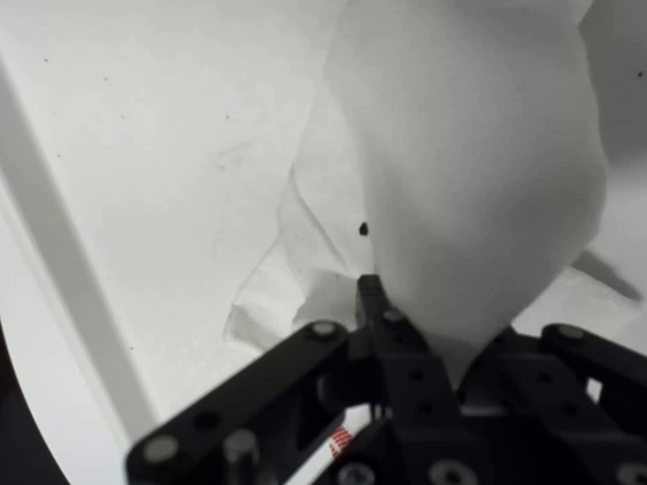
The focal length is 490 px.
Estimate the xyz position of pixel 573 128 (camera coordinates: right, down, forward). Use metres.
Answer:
(0.057, -0.026, 0.113)

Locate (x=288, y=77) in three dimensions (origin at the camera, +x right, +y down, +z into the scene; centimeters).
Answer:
(-1.4, -6.6, 19.8)

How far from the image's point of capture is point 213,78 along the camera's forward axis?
0.684 ft

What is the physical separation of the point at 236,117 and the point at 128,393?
0.21 m

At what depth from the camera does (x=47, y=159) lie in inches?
10.20

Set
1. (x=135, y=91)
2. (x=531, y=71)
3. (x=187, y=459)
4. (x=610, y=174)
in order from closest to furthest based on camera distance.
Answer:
(x=187, y=459) < (x=531, y=71) < (x=610, y=174) < (x=135, y=91)

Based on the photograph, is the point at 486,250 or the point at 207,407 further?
the point at 486,250

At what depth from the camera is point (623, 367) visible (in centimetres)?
10.8

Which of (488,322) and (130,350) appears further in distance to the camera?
(130,350)

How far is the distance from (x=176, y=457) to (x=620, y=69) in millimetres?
173

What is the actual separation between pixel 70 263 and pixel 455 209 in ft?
0.78

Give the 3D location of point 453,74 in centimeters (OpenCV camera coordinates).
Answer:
(3.1, -4.0, 11.7)

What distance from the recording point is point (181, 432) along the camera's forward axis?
0.287ft

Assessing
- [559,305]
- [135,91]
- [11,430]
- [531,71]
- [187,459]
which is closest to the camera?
[187,459]

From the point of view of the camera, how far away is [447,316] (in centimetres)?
12.2

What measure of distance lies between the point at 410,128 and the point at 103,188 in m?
0.19

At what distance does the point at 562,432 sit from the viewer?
8.2 centimetres

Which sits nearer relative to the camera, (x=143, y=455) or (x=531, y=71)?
(x=143, y=455)

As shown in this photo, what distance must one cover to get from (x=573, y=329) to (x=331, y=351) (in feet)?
0.20

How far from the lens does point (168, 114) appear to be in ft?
0.73

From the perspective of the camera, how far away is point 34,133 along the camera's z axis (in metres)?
0.25

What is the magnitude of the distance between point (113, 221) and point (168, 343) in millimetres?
86

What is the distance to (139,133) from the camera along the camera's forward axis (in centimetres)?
23.4
